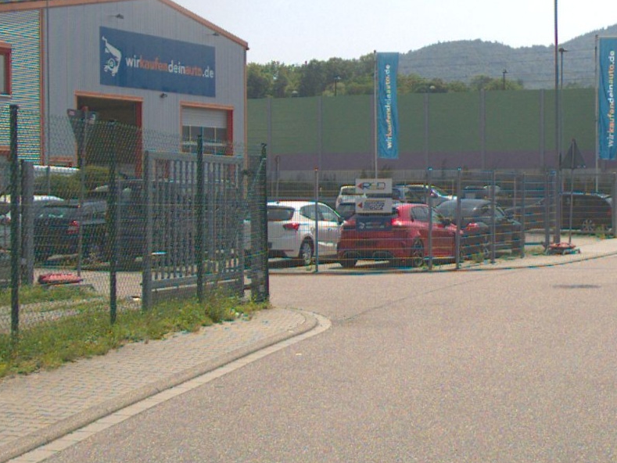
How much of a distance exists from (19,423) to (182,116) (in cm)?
4480

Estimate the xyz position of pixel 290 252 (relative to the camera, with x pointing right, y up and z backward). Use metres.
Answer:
(-0.41, -0.45, -28.92)

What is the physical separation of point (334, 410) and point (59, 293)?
482 inches

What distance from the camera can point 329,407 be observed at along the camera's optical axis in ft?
29.5

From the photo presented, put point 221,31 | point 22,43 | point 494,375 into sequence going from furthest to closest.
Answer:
point 221,31 → point 22,43 → point 494,375

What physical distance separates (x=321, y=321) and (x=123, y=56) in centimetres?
3525

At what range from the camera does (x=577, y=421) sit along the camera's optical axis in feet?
27.9

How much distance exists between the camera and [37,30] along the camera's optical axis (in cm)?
4426

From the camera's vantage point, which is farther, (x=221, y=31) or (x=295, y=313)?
(x=221, y=31)

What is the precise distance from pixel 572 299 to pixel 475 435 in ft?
33.7

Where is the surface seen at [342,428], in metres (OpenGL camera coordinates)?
(0.22, -1.21, -8.19)

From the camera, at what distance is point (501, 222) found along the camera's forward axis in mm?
30489

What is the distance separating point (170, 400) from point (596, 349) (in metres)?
4.92

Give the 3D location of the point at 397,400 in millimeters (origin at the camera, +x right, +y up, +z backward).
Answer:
(661, -1191, -9327)

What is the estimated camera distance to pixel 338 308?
17.1 meters

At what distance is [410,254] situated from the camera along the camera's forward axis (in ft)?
91.0

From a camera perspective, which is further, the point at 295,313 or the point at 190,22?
the point at 190,22

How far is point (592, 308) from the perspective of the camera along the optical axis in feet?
55.0

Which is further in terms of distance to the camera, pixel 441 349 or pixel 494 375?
pixel 441 349

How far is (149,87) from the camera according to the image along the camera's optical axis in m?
50.3

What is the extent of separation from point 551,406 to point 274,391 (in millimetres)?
2115

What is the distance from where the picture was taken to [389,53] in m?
62.1

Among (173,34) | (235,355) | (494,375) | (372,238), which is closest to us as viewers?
(494,375)
